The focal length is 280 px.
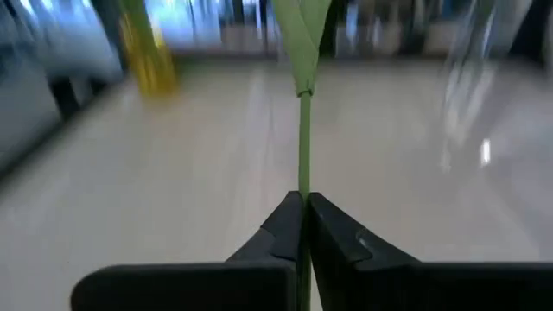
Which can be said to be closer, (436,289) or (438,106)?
(436,289)

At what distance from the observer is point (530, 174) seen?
0.280 m

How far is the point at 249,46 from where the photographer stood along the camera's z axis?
0.529m

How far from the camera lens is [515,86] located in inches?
15.92

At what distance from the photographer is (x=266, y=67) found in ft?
1.553

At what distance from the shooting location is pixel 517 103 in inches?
14.71

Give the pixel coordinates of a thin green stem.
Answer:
(303,137)

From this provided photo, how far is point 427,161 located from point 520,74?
29.0cm

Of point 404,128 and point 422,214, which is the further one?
point 404,128

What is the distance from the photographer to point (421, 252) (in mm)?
221

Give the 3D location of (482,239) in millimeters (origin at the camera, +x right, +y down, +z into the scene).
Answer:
(167, 67, 227)

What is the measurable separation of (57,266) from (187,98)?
25.7 cm

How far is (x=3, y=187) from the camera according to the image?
0.938 feet

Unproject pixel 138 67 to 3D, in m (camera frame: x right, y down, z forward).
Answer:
(-0.210, -0.135, 0.415)

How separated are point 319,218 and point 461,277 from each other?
0.163 ft

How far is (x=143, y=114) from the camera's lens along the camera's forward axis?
37.8 centimetres

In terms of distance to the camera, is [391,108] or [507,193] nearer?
[507,193]

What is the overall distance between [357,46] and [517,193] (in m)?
0.360
